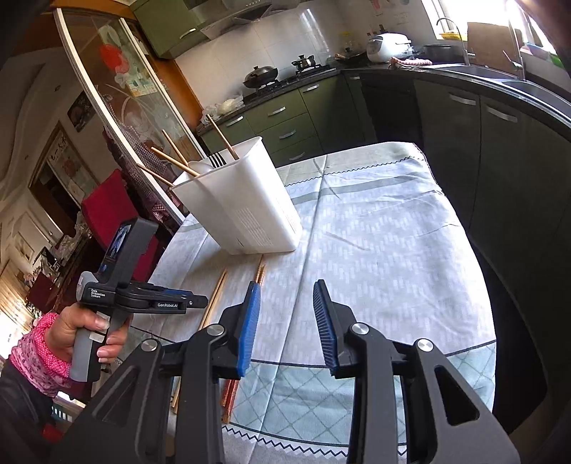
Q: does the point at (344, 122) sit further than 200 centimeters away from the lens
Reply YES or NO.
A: NO
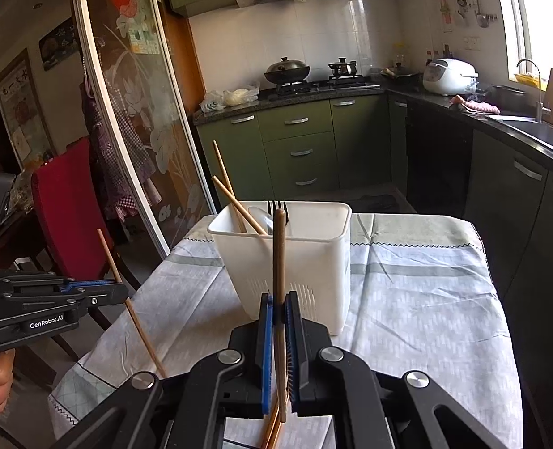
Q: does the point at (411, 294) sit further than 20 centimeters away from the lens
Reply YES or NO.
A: YES
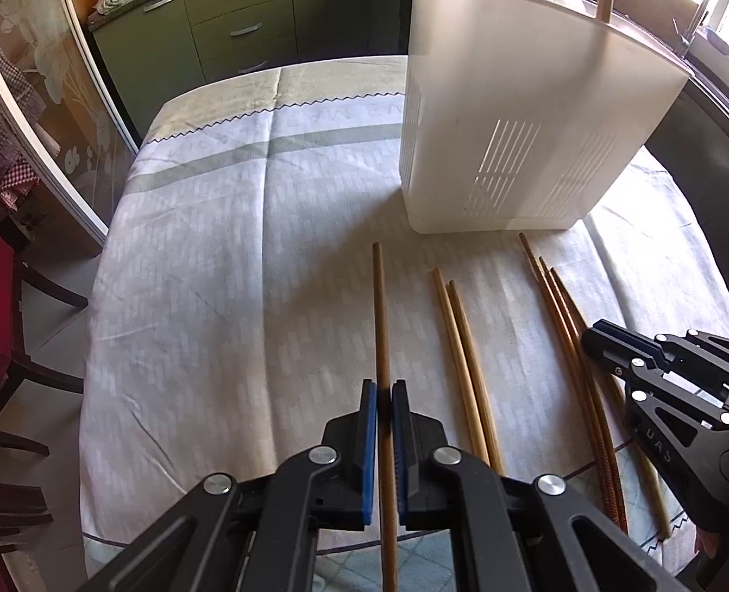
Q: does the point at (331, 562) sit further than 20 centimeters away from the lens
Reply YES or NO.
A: NO
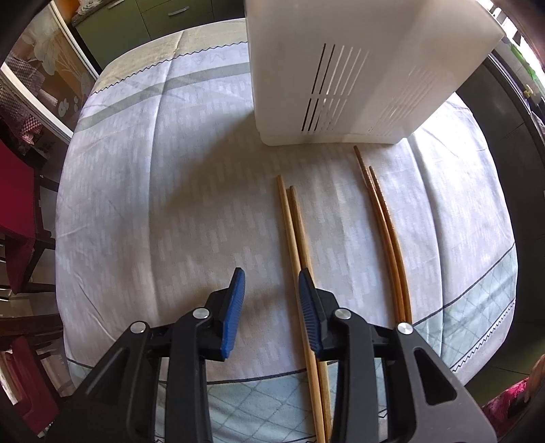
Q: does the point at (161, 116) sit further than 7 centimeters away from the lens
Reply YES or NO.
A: YES
